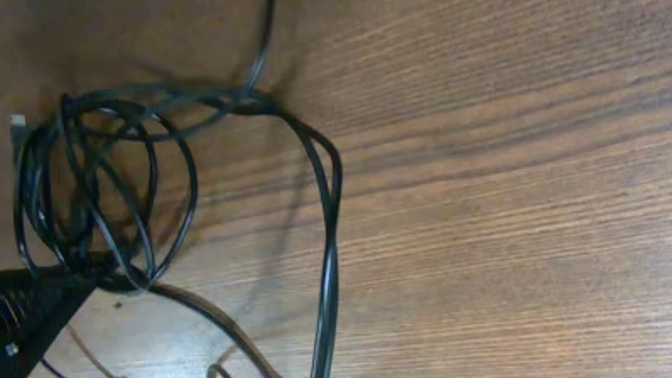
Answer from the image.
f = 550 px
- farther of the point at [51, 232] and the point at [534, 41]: the point at [51, 232]
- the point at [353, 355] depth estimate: 0.27 meters
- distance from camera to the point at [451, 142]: 0.23 meters
